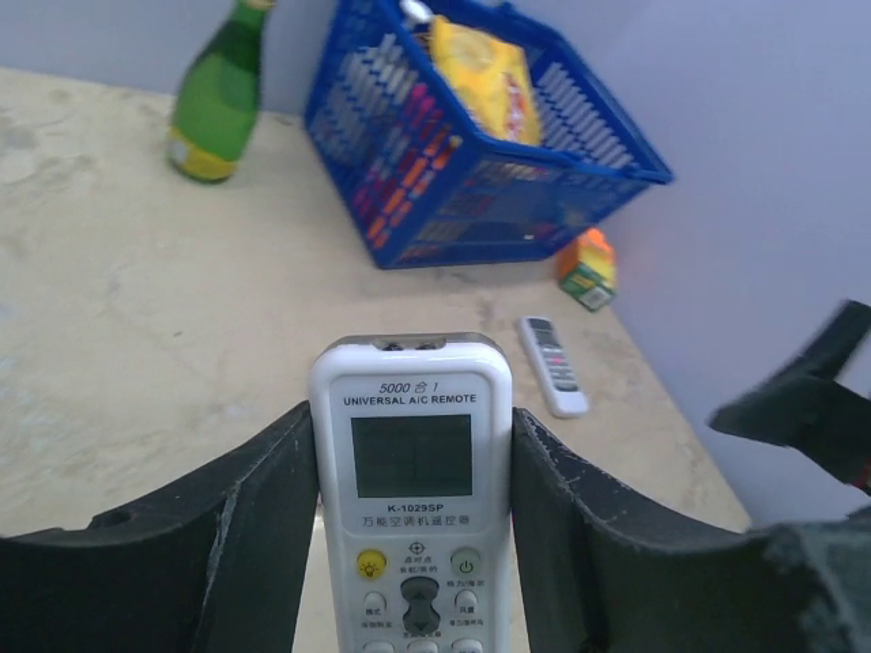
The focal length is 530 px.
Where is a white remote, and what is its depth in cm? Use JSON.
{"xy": [566, 402], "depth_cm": 61.3}
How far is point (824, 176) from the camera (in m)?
0.672
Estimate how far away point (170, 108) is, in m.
0.534
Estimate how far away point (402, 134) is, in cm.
49.9
